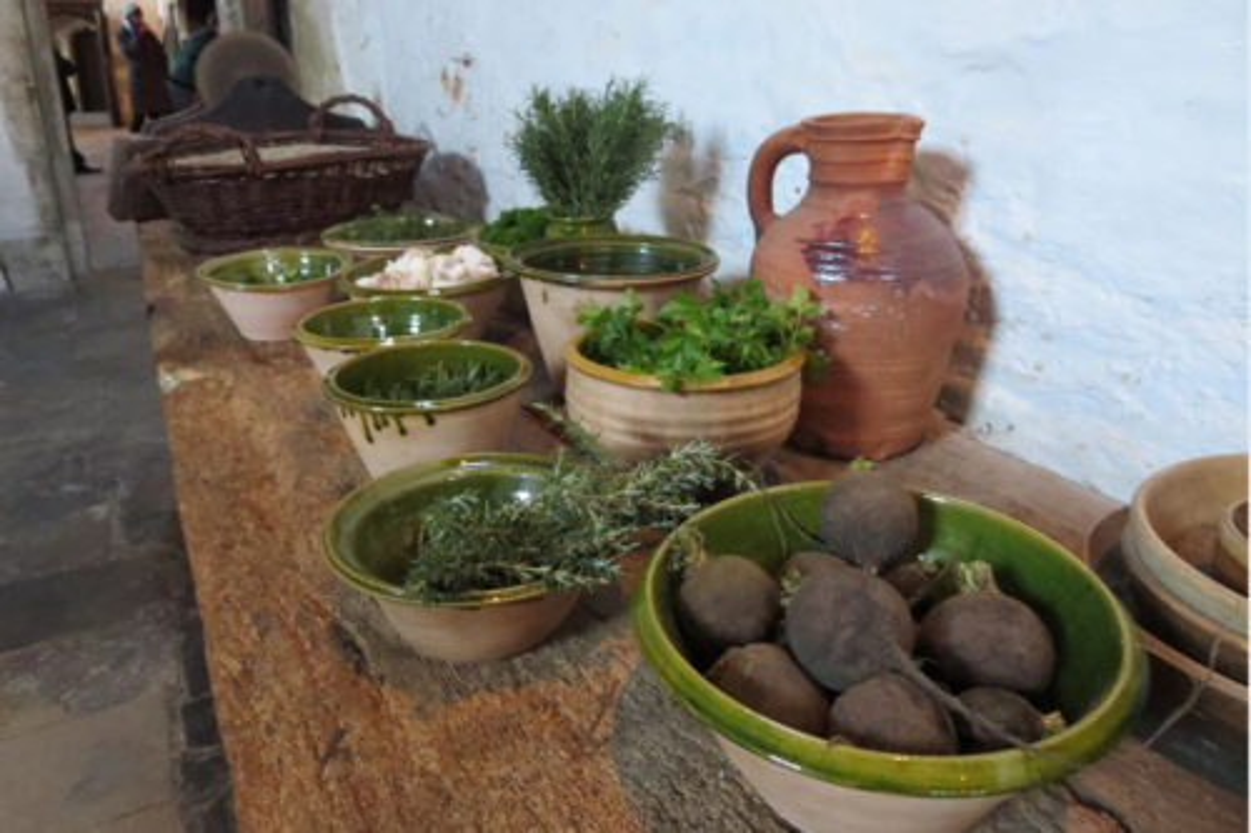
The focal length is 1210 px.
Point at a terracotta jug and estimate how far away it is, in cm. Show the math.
Pixel: (861, 278)
Endpoints: (836, 116), (891, 454)
Size in the image = √((891 − 836)² + (454 − 116)²) = 342 px
True size ≈ 33.7 cm
Distance = focal length × true size ÷ size in the image = 1210 × 33.7 ÷ 342 = 119.2 cm
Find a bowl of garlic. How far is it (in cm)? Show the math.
Pixel: (434, 281)
Endpoints: (344, 273), (506, 288)
Size in the image = √((506 − 344)² + (288 − 273)²) = 163 px
True size ≈ 21.0 cm
Distance = focal length × true size ÷ size in the image = 1210 × 21.0 ÷ 163 = 155.9 cm
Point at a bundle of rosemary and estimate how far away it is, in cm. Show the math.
Pixel: (564, 521)
Endpoints: (409, 571), (736, 466)
Size in the image = √((736 − 409)² + (571 − 466)²) = 343 px
True size ≈ 26.9 cm
Distance = focal length × true size ÷ size in the image = 1210 × 26.9 ÷ 343 = 94.9 cm
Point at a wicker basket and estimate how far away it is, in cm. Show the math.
Pixel: (281, 176)
Endpoints: (151, 186), (421, 161)
Size in the image = √((421 − 151)² + (186 − 161)²) = 271 px
True size ≈ 46.8 cm
Distance = focal length × true size ÷ size in the image = 1210 × 46.8 ÷ 271 = 209.0 cm
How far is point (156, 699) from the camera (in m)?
1.963
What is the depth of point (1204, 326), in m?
1.116
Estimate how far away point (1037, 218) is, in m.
1.237
